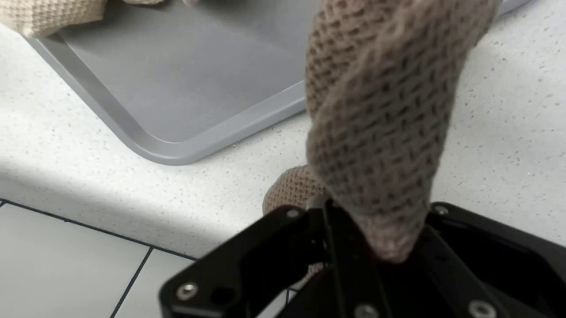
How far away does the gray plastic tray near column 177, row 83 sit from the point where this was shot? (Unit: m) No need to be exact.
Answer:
0.31 meters or so.
